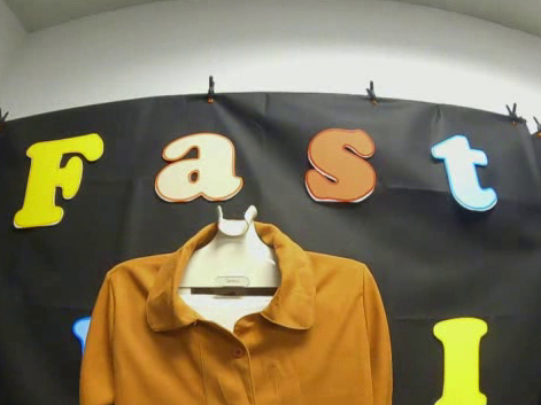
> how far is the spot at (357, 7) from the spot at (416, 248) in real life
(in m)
1.446 m.
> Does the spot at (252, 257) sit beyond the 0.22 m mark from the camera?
Yes.
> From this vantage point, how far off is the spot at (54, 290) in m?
0.802 m.
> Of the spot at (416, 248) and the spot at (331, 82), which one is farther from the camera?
The spot at (331, 82).
